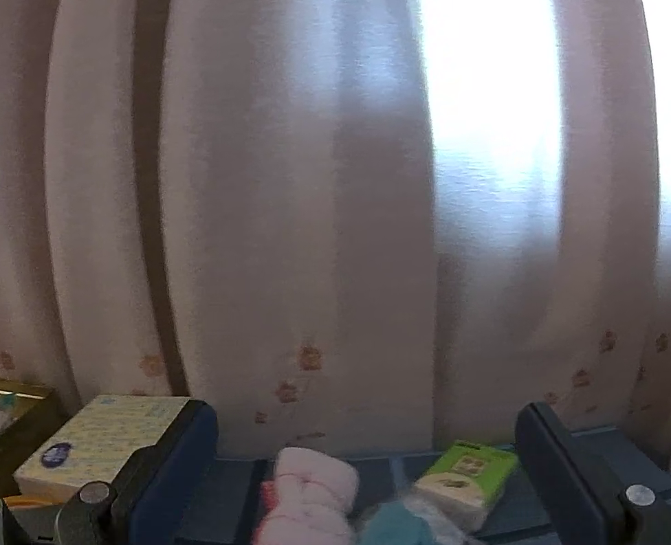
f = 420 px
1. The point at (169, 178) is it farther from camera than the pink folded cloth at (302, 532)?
Yes.
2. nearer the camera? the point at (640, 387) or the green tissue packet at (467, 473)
The green tissue packet at (467, 473).
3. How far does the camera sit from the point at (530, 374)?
30.5 centimetres.
